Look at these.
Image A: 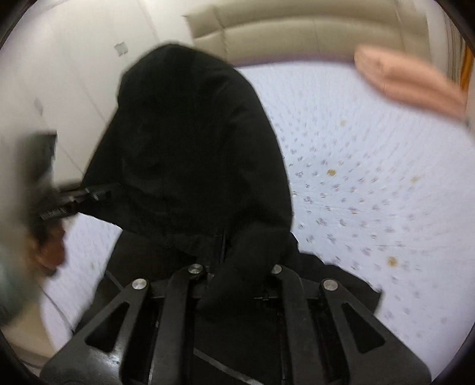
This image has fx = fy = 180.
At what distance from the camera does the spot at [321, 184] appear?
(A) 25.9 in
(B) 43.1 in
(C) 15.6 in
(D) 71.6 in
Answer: (C) 15.6 in
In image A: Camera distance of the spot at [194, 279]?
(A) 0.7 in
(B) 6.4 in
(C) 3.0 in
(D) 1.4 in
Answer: (C) 3.0 in
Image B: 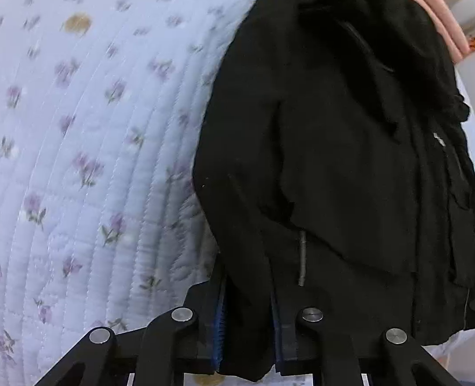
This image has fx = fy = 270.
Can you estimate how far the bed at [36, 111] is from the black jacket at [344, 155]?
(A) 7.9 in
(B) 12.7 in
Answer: (A) 7.9 in
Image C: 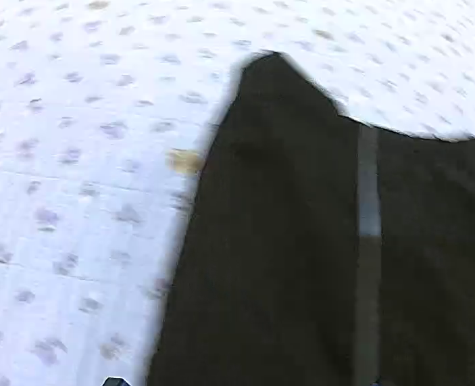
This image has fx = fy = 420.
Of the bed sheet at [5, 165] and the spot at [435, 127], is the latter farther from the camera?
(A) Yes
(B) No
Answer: (A) Yes
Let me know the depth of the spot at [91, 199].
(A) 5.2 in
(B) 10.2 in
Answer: (B) 10.2 in
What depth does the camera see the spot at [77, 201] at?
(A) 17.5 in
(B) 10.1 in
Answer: (B) 10.1 in
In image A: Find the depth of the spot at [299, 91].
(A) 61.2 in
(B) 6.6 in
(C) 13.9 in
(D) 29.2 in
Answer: (D) 29.2 in
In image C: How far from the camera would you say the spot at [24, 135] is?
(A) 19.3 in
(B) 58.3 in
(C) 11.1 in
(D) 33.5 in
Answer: (C) 11.1 in
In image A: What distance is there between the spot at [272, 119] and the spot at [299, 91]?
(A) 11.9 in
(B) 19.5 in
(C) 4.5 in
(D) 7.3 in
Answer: (A) 11.9 in
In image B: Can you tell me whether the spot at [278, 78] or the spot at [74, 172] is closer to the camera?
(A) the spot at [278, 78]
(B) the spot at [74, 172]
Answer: (B) the spot at [74, 172]
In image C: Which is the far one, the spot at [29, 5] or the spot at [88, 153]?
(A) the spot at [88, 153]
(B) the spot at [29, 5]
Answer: (B) the spot at [29, 5]
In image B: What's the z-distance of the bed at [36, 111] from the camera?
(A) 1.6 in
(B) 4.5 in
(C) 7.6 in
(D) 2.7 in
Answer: (B) 4.5 in
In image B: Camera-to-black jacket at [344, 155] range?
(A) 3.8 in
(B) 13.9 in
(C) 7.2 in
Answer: (C) 7.2 in
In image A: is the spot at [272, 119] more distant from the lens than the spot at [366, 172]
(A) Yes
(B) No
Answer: (A) Yes
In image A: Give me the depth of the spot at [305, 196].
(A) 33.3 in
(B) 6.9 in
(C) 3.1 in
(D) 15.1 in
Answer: (D) 15.1 in
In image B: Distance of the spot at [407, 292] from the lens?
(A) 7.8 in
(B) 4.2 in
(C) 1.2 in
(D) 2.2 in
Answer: (A) 7.8 in
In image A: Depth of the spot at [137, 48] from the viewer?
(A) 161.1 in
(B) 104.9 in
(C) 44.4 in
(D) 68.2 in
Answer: (C) 44.4 in
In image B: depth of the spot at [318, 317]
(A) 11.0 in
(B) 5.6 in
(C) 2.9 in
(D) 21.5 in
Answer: (C) 2.9 in
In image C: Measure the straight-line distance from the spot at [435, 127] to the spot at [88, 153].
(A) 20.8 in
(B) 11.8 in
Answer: (B) 11.8 in
